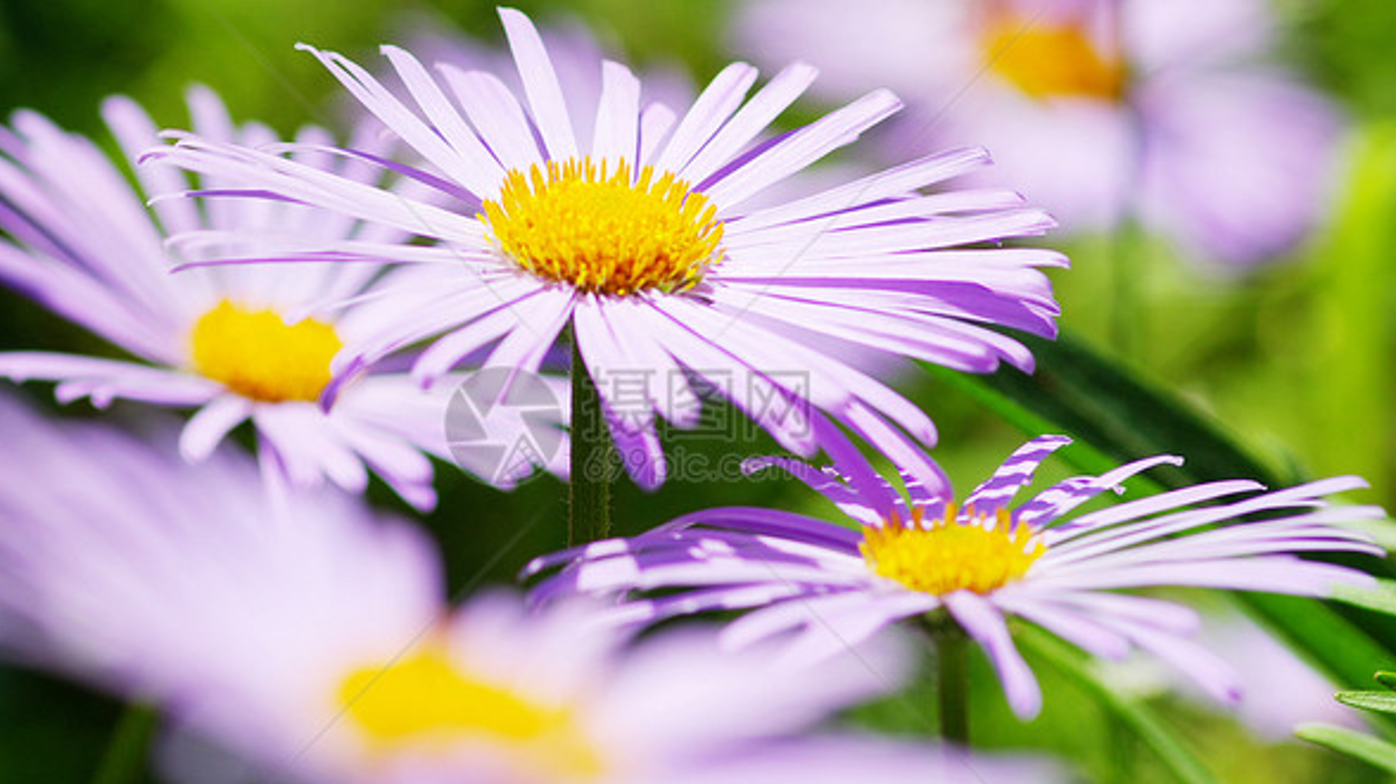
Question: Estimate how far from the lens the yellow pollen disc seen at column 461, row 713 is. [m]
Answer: 0.114 m

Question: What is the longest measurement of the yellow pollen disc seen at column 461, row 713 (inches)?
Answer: 0.4 in

